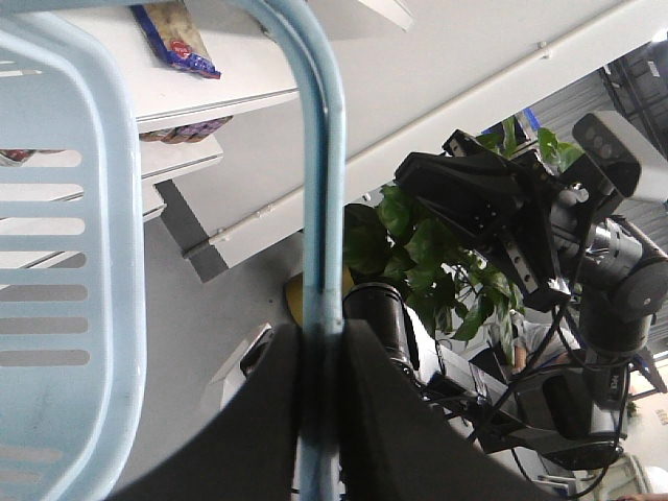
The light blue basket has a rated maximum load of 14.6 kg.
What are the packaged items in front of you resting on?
They are resting on white shelves.
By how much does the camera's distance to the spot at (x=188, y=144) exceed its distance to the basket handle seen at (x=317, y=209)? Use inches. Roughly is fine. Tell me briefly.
43 in more distance.
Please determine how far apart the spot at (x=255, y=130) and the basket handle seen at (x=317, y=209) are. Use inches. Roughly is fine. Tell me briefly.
Roughly 53 in.
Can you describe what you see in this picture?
A dark gripper is at the handle of a light blue plastic basket, with white shelves holding packaged goods, a black robot arm and green leafy plants beyond.
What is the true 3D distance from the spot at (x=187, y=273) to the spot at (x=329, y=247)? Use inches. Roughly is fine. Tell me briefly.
Close to 63 in.
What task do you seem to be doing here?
Holding or carrying a shopping basket
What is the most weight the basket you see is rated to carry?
14.6 kg
